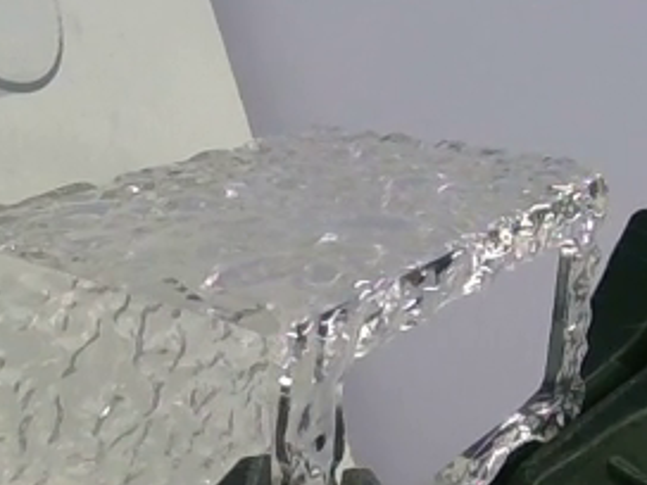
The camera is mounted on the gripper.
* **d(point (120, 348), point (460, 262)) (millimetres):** 58
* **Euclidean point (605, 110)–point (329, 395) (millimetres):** 685
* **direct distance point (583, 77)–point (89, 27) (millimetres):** 390
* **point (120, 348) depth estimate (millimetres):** 151
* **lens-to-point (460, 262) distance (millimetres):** 160
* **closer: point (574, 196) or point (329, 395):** point (329, 395)
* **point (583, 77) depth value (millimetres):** 781
